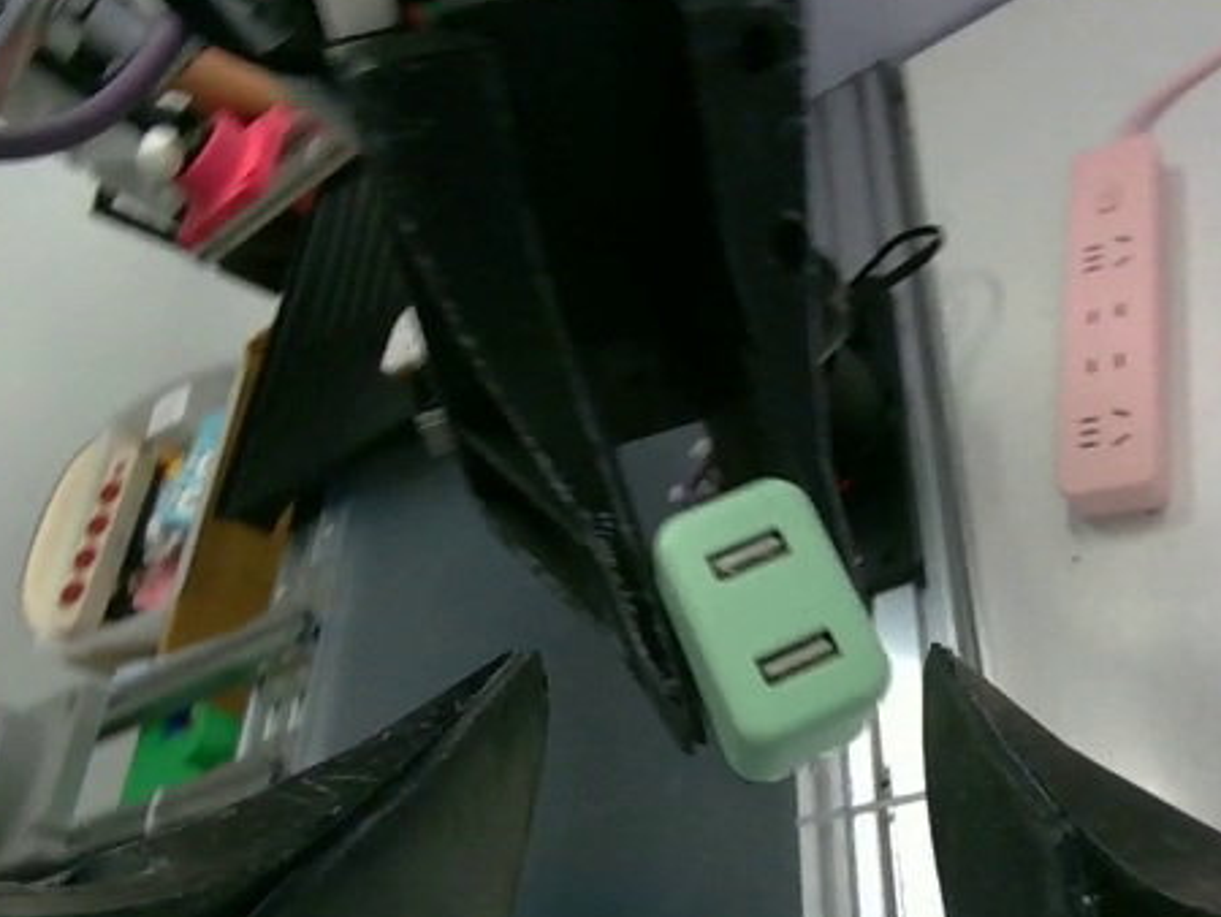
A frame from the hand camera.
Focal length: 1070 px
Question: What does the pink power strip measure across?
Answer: About 4.5 centimeters

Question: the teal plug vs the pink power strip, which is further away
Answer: The pink power strip

